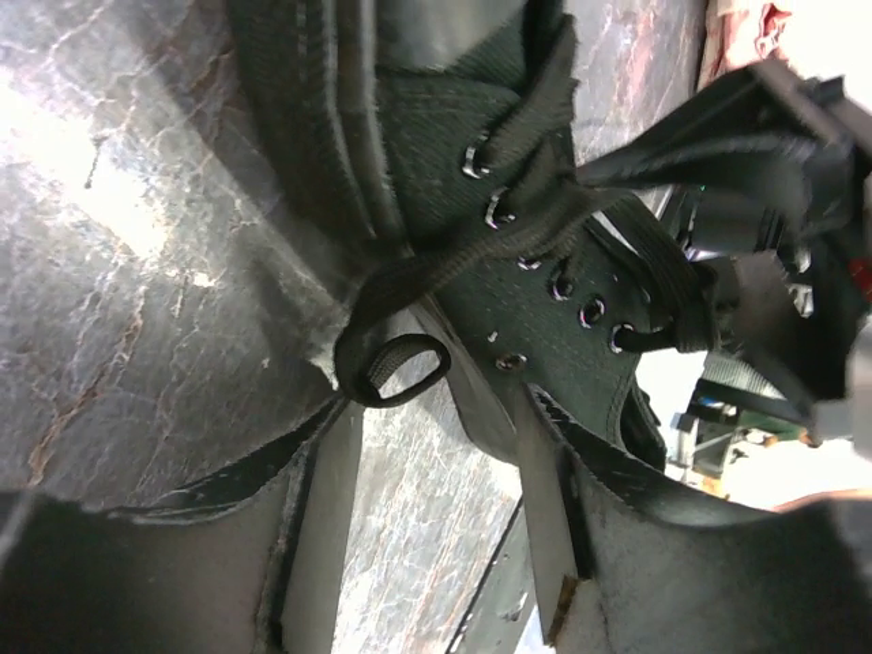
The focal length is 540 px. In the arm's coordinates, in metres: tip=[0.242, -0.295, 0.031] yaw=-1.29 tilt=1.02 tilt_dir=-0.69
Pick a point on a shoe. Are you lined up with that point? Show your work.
Shoe: at (413, 119)
Where the gripper would land, going straight down: (390, 378)
Error right in the picture ≈ -0.030 m, ignoring height (the point only appears right of the landing spot because of the viewpoint)
Error up in the picture ≈ 0.072 m
Picture right, in the arm's axes = (cos(yaw), sin(yaw)) = (cos(-1.29), sin(-1.29)) = (0.277, -0.961)
Picture up, in the arm's axes = (-sin(yaw), cos(yaw)) = (0.961, 0.277)
Move = error right × picture right + error up × picture up = -0.030 × (0.277, -0.961) + 0.072 × (0.961, 0.277) = (0.061, 0.049) m
Target = tip + move = (0.242, -0.295) + (0.061, 0.049) = (0.303, -0.246) m
Length of the move = √(0.061² + 0.049²) = 0.078 m
Lined up (within 0.02 m)? 0.078 ≥ 0.02, so no
